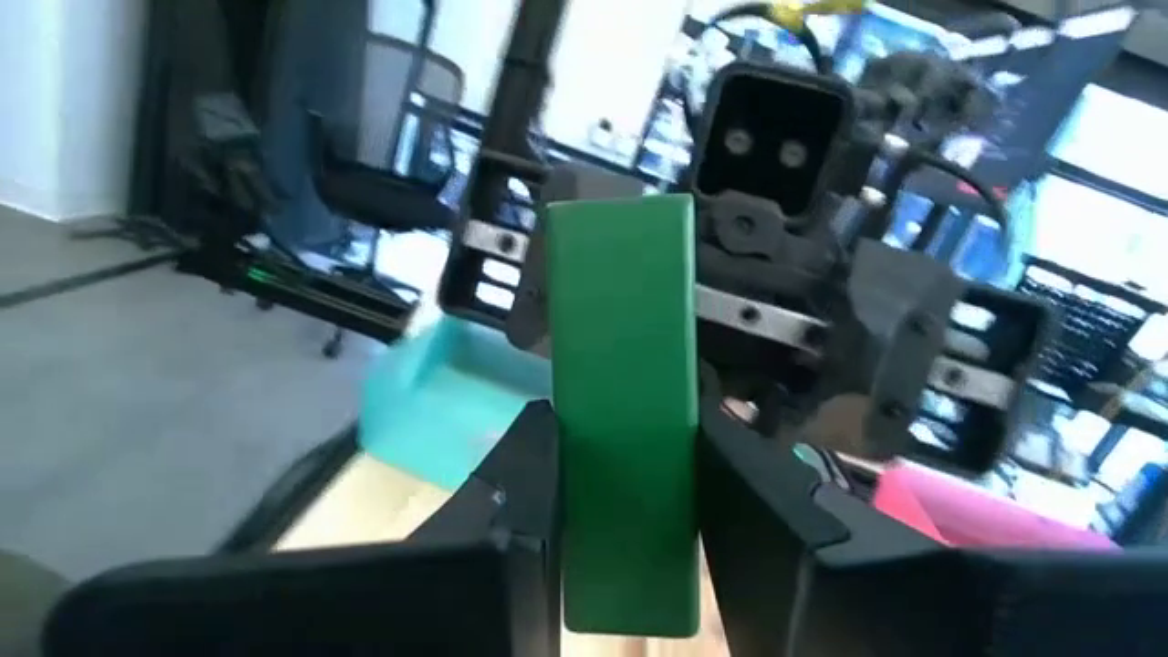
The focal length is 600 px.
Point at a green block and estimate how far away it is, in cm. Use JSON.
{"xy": [617, 239], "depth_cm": 9.5}
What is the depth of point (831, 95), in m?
0.179
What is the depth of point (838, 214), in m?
0.198
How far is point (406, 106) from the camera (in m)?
2.606
